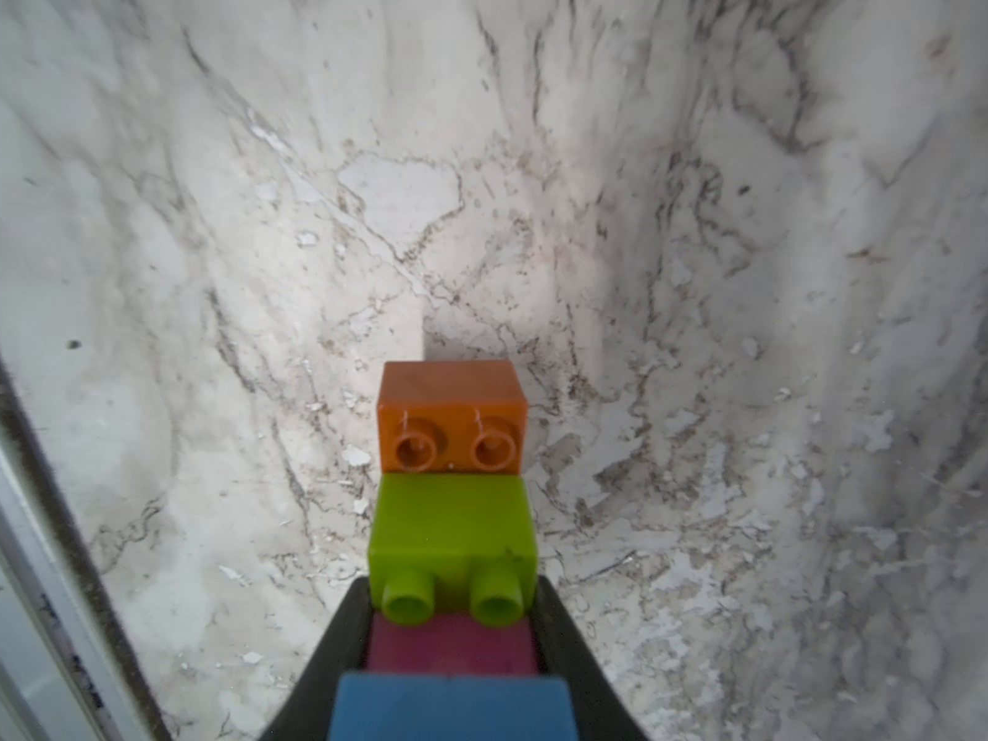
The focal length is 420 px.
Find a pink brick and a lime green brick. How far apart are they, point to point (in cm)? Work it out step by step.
Pink brick: at (451, 645), depth ≈ 7.2 cm
Lime green brick: at (451, 527), depth ≈ 7.6 cm
Difference in the image plane ≈ 1.8 cm
Depth difference = 7.6 - 7.2 = 0.4 cm
Total distance = sqrt(difference in the image plane^2 + depth difference^2) = sqrt(1.8^2 + 0.4^2) = 1.8 cm
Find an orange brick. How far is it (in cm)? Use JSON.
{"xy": [451, 417], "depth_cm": 8.5}
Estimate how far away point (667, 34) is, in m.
0.097
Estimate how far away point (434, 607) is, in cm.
7.6
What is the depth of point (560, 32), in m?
0.096
